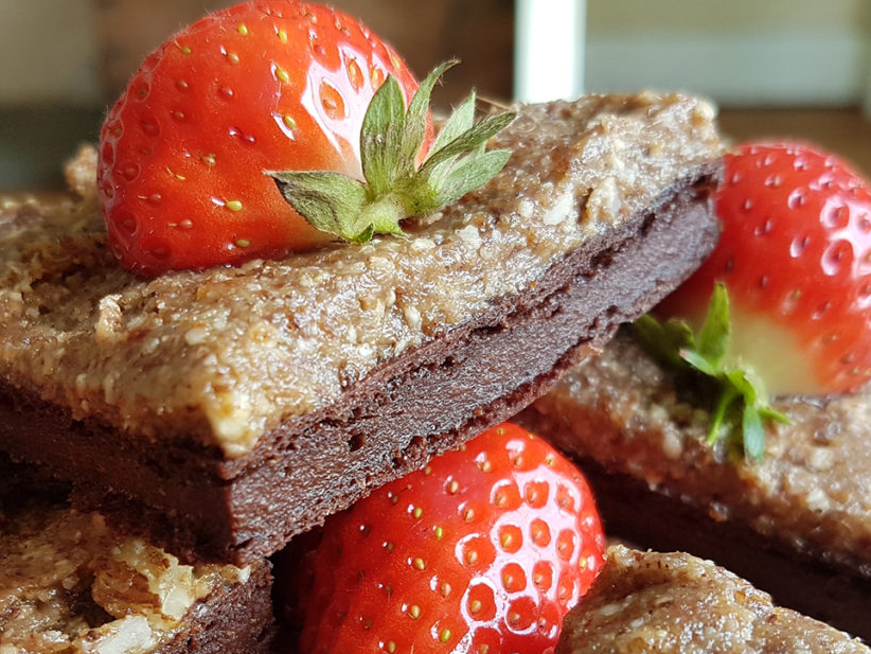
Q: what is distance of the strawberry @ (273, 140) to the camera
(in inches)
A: 5.4 inches, roughly.
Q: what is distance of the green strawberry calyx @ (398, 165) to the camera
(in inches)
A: 5.5 inches, roughly.
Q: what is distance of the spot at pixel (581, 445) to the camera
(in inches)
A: 6.6 inches, roughly.
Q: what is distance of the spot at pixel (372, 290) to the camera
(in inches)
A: 5.4 inches, roughly.
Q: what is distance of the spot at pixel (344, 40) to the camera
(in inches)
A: 5.6 inches, roughly.
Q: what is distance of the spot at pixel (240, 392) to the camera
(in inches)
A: 5.1 inches, roughly.
